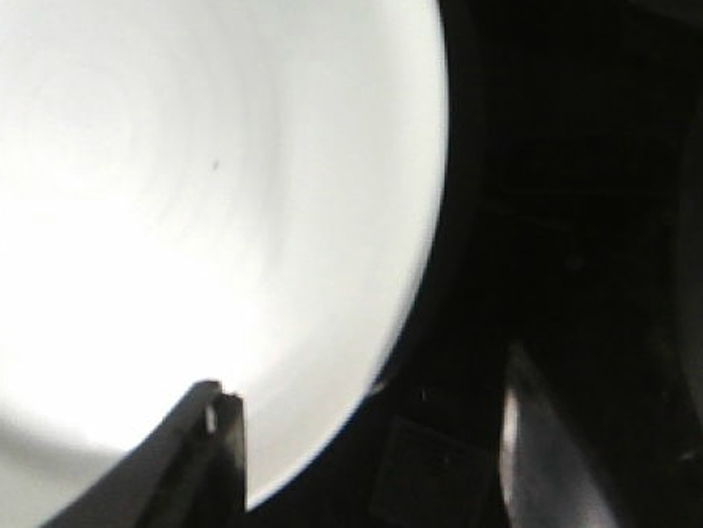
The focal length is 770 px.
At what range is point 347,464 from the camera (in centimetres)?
17.8

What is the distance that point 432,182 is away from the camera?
14.4 cm

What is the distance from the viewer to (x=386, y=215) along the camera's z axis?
154 mm

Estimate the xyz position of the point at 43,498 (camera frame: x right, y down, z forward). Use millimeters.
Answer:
(-73, 55, 188)

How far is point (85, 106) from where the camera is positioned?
7.43 inches

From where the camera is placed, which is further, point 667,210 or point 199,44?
point 199,44

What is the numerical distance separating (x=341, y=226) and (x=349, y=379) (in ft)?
0.105

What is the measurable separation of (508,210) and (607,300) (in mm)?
27

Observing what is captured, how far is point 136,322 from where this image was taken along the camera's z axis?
0.190 meters

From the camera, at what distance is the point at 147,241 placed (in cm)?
18.6

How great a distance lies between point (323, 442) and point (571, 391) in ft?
0.169

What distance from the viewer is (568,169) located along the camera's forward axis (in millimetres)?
157

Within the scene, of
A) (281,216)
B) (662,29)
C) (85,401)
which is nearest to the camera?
(662,29)

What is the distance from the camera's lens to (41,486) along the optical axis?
7.49 inches

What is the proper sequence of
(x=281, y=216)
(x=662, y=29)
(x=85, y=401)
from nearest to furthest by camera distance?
(x=662, y=29), (x=281, y=216), (x=85, y=401)

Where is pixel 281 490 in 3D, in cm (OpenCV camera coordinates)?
(-1.6, 5.2, 18.4)

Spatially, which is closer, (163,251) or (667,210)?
(667,210)

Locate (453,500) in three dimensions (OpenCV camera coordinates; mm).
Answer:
(22, 51, 171)

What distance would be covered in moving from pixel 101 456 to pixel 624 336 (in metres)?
0.124

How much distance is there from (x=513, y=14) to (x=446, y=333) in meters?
0.068

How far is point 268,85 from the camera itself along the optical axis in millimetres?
172

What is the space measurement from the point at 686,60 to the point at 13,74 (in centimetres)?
15.6

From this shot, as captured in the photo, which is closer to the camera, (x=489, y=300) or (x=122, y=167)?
(x=489, y=300)
